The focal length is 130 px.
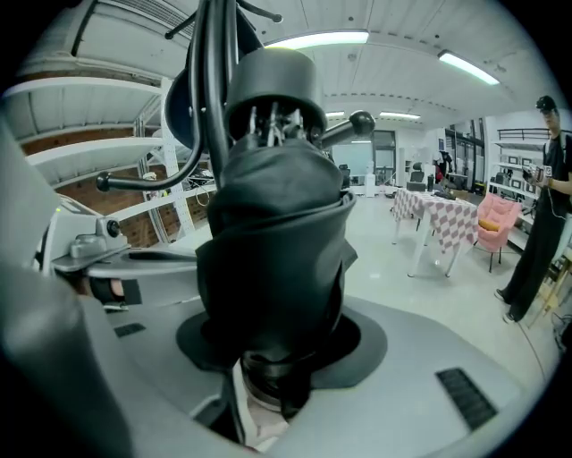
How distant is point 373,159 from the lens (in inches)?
165.35

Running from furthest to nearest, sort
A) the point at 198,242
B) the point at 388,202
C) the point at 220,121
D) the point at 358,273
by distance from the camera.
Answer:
the point at 388,202, the point at 358,273, the point at 198,242, the point at 220,121

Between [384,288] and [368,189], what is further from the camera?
[368,189]

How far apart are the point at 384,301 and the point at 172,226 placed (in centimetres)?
232.6

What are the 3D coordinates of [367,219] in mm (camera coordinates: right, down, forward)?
(1753, -127, 2598)

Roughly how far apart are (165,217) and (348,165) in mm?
5545

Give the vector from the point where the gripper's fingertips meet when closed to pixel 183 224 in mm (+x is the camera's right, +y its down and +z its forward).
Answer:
(-782, -58, 802)

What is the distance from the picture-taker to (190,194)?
3.171 ft

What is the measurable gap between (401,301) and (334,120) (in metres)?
5.52

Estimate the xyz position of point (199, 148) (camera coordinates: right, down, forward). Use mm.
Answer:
(-87, -78, 113)

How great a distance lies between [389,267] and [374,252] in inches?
12.43

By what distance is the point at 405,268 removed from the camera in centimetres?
117.7

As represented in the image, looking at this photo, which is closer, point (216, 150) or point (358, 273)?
point (216, 150)

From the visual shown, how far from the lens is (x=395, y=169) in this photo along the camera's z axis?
3.92 meters

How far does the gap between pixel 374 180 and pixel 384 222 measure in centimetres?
268.2

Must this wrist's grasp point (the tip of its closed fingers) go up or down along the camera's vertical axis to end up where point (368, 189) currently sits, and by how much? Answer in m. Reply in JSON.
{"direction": "up", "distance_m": 1.358}

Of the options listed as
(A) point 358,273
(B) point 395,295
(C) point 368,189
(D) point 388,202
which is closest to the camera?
(B) point 395,295

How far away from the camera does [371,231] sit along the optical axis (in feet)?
6.96

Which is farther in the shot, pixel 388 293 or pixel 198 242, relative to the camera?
pixel 388 293

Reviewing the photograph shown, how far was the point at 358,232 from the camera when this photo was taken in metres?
2.15

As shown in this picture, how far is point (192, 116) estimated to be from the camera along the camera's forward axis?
101 millimetres

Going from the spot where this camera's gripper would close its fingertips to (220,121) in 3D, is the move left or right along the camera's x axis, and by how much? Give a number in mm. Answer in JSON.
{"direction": "left", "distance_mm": 58}

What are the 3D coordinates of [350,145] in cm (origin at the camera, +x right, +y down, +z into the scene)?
(248.5, -303.3, 437.2)

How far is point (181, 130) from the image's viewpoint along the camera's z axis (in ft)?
0.39

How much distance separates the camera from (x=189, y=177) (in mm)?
1109

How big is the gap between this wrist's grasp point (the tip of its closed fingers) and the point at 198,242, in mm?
691

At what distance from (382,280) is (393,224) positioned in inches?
66.56
